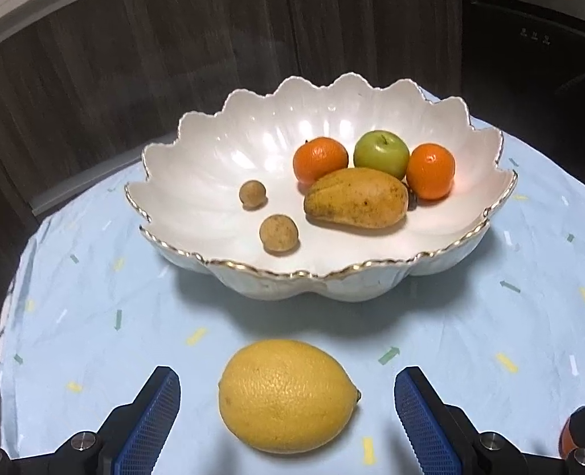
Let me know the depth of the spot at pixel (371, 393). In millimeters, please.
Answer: 168
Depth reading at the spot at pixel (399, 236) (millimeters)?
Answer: 246
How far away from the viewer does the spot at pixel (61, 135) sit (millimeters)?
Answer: 506
